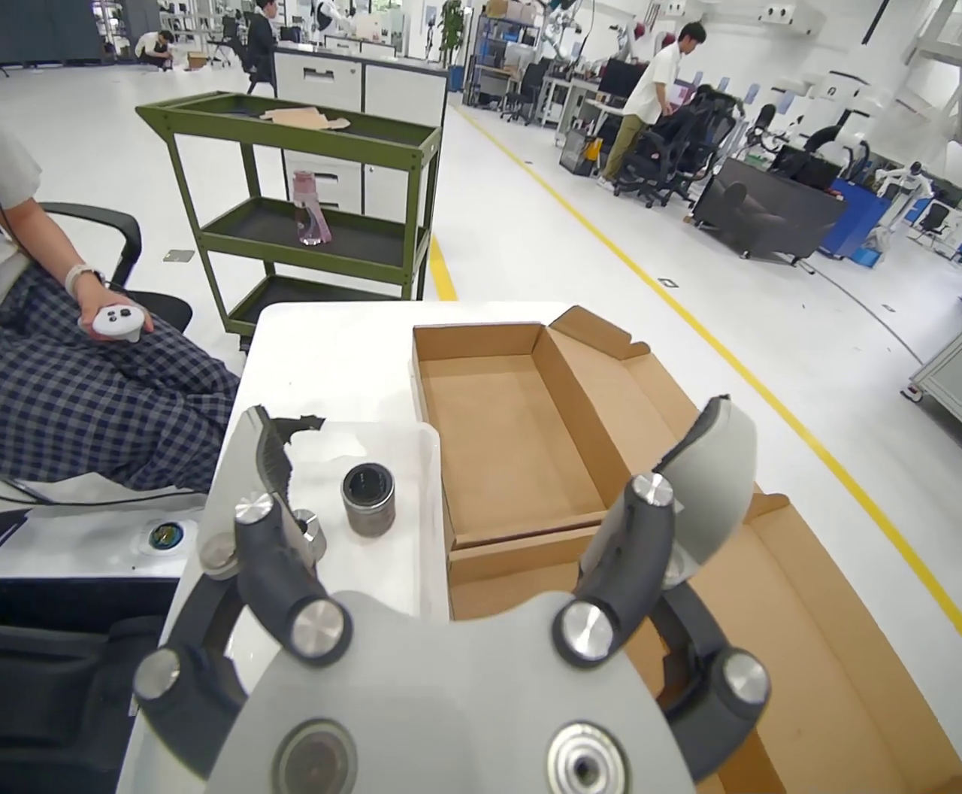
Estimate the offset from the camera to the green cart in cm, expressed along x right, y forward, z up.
-46.9, 102.1, 34.7
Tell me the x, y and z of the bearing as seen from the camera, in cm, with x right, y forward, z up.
-10.9, 36.4, -10.9
